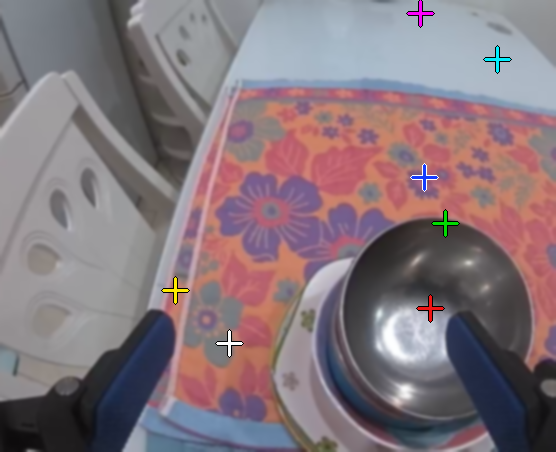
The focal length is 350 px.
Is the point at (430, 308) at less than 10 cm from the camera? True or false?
false

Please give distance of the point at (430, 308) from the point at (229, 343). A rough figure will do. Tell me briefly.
Approximately 17 cm.

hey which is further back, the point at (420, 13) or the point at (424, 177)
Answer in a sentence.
The point at (420, 13) is further away.

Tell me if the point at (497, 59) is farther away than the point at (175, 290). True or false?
true

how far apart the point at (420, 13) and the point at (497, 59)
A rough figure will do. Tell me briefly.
roughly 28 cm

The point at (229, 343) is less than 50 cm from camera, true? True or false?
true

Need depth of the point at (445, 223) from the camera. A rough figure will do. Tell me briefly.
Estimated at 19 cm.

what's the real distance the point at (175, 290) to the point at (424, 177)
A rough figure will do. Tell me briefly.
Somewhere around 31 cm.

